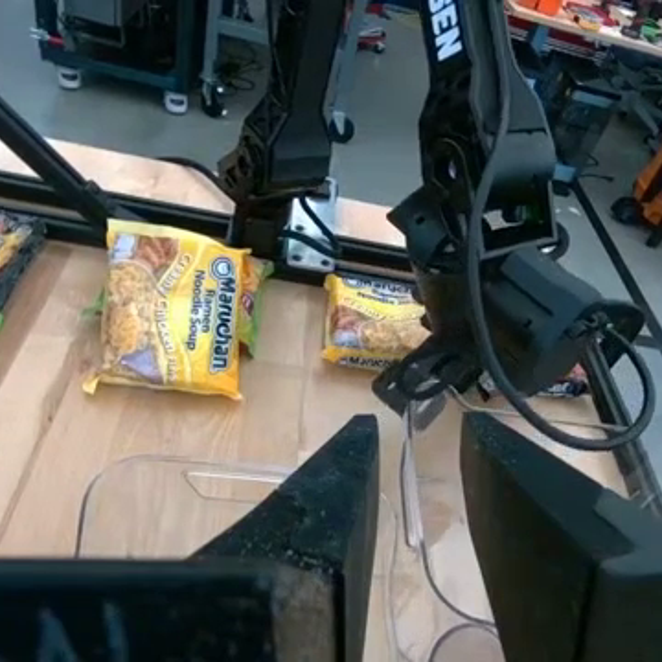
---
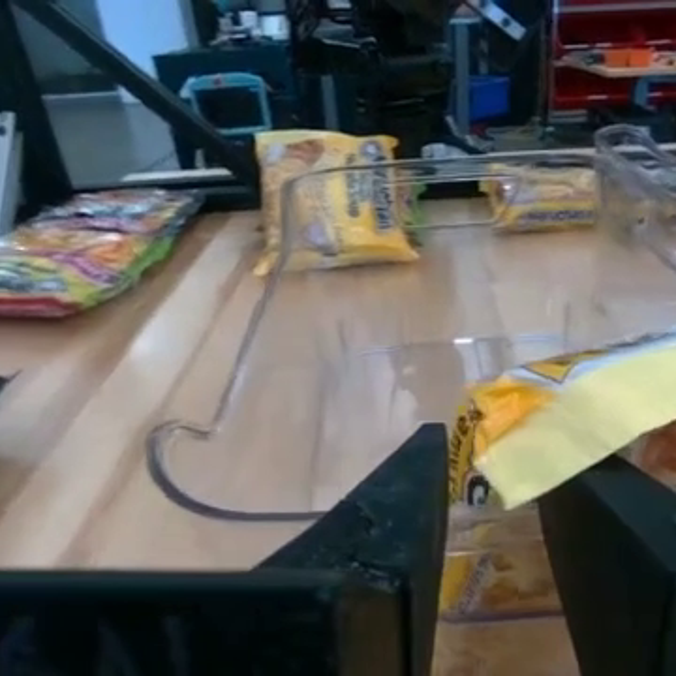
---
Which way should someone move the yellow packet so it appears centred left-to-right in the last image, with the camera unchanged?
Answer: left
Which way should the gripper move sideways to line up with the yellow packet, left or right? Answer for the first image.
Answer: left
